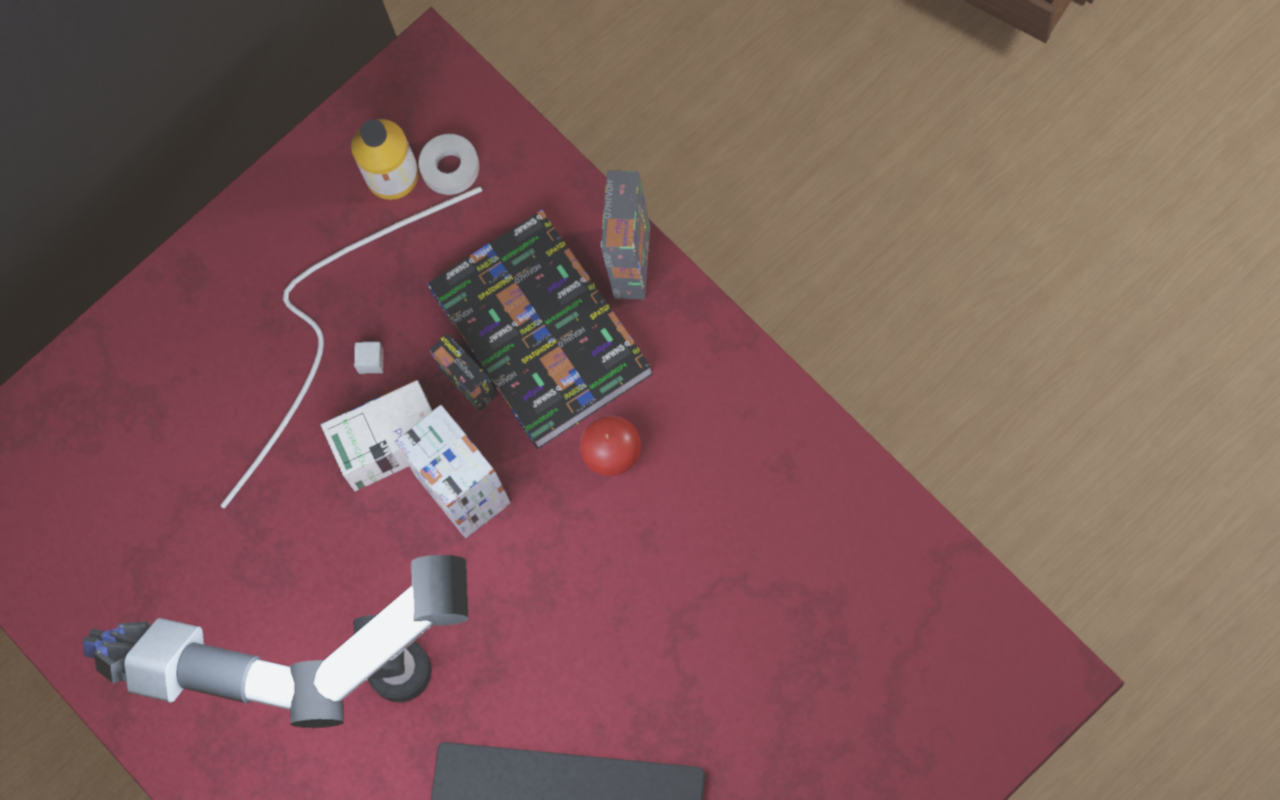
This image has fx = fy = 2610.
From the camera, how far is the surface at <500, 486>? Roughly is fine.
3.0 m.

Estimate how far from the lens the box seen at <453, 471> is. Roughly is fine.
2.9 m.

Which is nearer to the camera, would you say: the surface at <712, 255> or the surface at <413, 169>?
The surface at <413, 169>.

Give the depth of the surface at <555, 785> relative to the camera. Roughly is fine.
2.9 m.

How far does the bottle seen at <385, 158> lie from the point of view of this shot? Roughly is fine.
3.1 m.

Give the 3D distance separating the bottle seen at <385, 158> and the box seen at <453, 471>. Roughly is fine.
0.4 m.

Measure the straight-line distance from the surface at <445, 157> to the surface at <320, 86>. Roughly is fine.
0.5 m.

